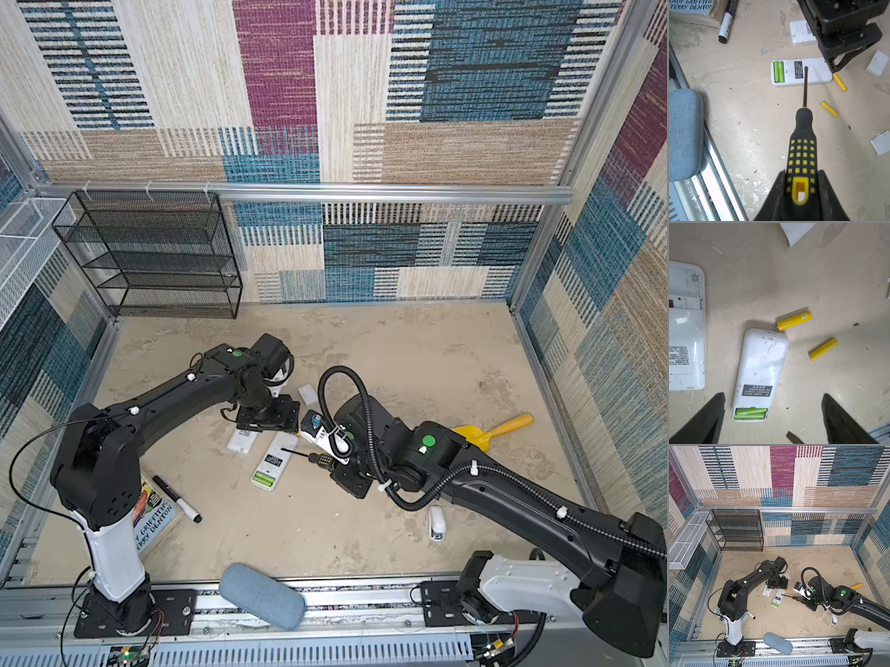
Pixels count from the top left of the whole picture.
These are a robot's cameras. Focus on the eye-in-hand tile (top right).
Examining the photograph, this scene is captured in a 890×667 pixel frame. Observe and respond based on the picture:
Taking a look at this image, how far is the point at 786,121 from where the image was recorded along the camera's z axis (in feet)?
0.890

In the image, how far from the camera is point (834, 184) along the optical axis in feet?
0.792

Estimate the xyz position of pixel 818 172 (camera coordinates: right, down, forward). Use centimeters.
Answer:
(2.5, 3.8, 7.7)

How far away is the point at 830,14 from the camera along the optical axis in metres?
0.105

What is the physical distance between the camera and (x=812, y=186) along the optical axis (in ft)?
0.229

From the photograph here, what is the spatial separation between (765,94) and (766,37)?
0.128 metres

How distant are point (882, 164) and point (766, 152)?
0.816 feet

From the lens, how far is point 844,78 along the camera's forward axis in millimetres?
267

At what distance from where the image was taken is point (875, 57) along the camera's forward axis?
251 mm

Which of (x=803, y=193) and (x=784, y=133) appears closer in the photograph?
(x=803, y=193)

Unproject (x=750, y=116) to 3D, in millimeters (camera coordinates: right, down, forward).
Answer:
(-60, 13, 283)

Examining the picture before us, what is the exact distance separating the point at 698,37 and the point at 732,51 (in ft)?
0.280

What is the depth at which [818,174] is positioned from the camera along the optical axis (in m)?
0.076

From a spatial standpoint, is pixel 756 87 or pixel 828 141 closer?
pixel 828 141

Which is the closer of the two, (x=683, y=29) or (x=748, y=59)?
(x=748, y=59)

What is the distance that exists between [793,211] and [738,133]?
0.238m

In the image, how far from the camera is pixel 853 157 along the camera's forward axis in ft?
0.796
